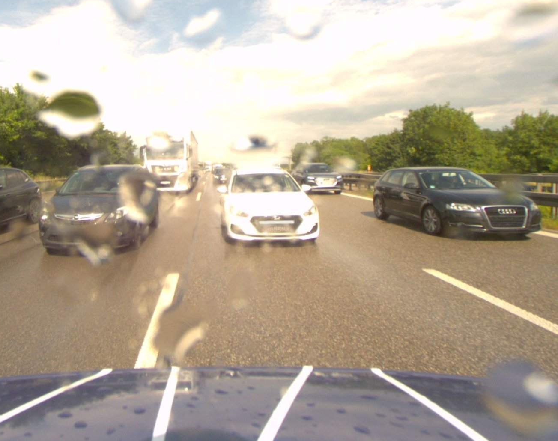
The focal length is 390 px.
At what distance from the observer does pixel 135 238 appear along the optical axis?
6.94 m

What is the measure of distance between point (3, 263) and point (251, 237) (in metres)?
4.52

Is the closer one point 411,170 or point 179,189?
point 179,189

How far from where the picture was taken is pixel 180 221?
11340mm

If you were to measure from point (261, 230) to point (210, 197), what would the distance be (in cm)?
1359

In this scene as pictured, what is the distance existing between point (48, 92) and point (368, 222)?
34958 millimetres

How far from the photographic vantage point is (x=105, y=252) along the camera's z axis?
612 centimetres

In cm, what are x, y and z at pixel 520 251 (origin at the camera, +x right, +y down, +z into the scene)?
(411, 47, 854)

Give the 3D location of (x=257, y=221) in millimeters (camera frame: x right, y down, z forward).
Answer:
(-469, 12, 7357)

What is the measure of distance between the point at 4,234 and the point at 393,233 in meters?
9.58

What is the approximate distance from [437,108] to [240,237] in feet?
235

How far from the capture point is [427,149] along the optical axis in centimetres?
7159

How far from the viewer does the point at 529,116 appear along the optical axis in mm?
48183

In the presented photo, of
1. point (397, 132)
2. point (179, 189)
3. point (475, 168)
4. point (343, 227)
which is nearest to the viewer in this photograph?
point (343, 227)

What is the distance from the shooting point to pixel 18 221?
8947 millimetres

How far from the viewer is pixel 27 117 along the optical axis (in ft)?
101

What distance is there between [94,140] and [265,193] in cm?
4926

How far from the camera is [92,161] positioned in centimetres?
5117

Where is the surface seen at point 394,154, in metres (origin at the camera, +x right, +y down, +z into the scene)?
(18.67, -11.74, 73.97)

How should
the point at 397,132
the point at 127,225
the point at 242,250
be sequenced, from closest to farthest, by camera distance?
the point at 127,225, the point at 242,250, the point at 397,132

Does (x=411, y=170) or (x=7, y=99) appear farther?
(x=411, y=170)

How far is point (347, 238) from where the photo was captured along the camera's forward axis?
9.29 m

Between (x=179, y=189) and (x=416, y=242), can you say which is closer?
(x=416, y=242)
